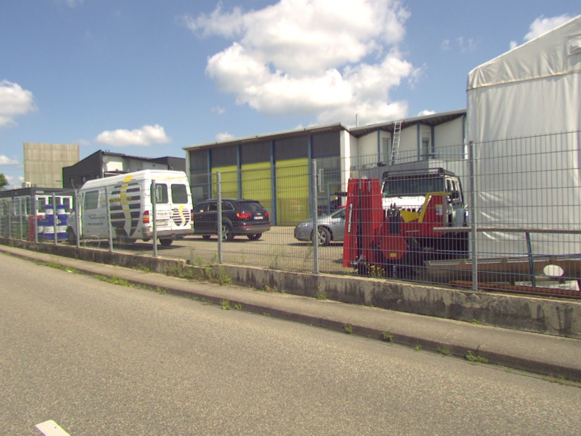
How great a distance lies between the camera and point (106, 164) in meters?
49.2

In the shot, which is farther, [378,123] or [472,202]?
[378,123]

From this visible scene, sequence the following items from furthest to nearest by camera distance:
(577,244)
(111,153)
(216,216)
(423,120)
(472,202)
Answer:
(111,153)
(423,120)
(216,216)
(472,202)
(577,244)

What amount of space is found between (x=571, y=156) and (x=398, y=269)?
101 inches

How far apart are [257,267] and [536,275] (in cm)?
452

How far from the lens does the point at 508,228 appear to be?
17.0 feet

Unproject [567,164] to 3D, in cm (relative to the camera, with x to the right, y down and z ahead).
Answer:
(349, -67, 531)

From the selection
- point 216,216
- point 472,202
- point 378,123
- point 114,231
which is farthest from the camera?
point 378,123

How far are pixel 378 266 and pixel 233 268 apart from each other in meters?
2.81

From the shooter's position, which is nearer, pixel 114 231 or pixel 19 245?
pixel 114 231

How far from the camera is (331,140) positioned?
94.9 ft

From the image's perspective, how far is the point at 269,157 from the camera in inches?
1147

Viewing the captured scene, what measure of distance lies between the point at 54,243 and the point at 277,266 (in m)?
10.8

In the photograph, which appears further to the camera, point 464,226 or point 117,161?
point 117,161

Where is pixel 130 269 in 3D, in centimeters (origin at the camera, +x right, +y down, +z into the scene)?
(-419, 132, 1068)

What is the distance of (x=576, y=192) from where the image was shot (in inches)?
207

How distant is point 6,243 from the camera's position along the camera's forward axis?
20.5 meters

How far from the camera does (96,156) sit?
49516mm

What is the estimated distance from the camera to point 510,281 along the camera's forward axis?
18.6ft

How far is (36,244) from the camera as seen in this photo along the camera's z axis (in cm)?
1650

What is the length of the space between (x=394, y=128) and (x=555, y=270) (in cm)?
2121

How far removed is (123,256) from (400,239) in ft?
25.5

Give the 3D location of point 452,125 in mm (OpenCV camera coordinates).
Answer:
(9100, -5034, 23446)
